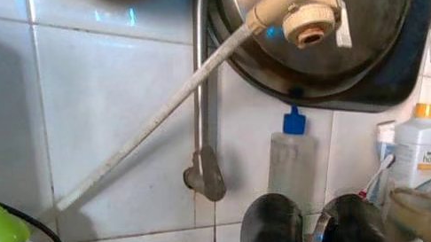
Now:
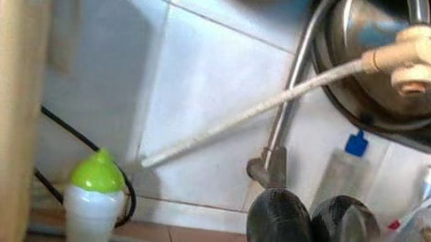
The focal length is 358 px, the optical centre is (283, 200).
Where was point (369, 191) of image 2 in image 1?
[327, 169]
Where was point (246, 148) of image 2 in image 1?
[176, 159]
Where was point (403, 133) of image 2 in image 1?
[339, 97]
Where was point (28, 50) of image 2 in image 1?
out of view
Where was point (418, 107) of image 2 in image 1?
[341, 63]
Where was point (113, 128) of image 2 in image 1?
[14, 178]
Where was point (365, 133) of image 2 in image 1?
[300, 108]
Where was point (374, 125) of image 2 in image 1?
[305, 97]
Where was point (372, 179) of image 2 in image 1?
[326, 156]
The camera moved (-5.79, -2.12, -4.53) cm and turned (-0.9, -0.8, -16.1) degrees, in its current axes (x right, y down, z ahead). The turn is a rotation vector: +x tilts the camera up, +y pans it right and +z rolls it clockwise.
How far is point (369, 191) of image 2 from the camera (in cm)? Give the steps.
Match in image 1: (327, 169)
Lens distortion: small
Corrected for the turn = (327, 169) rotated by (0.9, 0.8, 16.1) degrees = (340, 178)
Shift in x = 340 - 369 = -29 px
Pixels from centre = 340 - 283 = 57 px
Depth = (focal length × move right - pixels from centre × move ahead) / shift = (358 × (-5.79) - 57 × (-4.53)) / (-29) = (-2072.82 - (-258.21)) / (-29) = -1814.61 / (-29) = 62.6 cm
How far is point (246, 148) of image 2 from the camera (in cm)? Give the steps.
Match in image 1: (176, 159)
Lens distortion: small
Corrected for the turn = (176, 159) rotated by (0.9, 0.8, 16.1) degrees = (197, 126)
Shift in x = 197 - 246 = -49 px
Pixels from centre = 197 - 283 = -86 px
Depth = (focal length × move right - pixels from centre × move ahead) / shift = (358 × (-5.79) - (-86) × (-4.53)) / (-49) = (-2072.82 - 389.58) / (-49) = -2462.4 / (-49) = 50.3 cm
